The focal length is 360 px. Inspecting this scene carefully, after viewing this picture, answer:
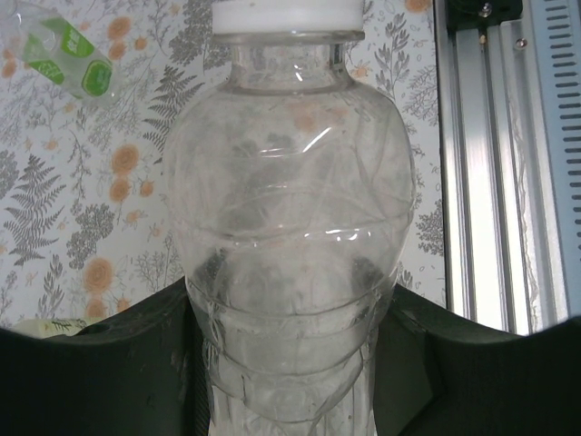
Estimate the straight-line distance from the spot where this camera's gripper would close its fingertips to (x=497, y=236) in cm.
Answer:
25.2

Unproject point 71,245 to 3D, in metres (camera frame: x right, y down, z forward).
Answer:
(-0.268, 0.033, 0.438)

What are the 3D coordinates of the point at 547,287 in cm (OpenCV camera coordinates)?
(22.1, 5.8, 29.8)

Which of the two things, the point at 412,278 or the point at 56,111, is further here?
the point at 56,111

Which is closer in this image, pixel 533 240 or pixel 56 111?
pixel 533 240

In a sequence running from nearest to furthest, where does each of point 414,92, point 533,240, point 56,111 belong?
point 533,240
point 414,92
point 56,111

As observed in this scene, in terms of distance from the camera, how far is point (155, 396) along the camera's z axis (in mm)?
73

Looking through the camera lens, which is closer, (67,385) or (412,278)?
(67,385)

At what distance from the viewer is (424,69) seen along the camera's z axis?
14.76 inches

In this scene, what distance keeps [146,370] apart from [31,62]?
18.26 inches

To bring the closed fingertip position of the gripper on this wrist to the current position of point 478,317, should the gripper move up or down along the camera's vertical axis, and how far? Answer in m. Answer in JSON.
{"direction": "down", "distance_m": 0.067}

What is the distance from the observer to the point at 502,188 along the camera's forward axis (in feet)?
1.070

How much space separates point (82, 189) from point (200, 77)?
0.686 ft

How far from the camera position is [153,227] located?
41.3 centimetres

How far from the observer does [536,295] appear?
0.299 m

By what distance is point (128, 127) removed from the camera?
1.514 ft

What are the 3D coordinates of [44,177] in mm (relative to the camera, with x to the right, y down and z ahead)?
(-330, -56, 479)

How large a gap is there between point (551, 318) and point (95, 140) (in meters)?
0.541

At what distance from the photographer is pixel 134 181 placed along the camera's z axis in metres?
0.437

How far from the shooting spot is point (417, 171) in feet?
1.148

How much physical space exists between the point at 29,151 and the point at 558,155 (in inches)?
25.16

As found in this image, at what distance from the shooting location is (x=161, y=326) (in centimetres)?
8.0

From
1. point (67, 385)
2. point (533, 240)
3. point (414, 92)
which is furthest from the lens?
point (414, 92)

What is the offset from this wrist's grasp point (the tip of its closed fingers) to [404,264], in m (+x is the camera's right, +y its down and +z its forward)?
(0.108, 0.024, 0.182)

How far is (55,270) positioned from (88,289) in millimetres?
59

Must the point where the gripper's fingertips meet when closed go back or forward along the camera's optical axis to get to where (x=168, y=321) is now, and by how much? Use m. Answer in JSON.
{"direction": "back", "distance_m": 0.064}

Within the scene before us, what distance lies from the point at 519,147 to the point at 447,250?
12.0 centimetres
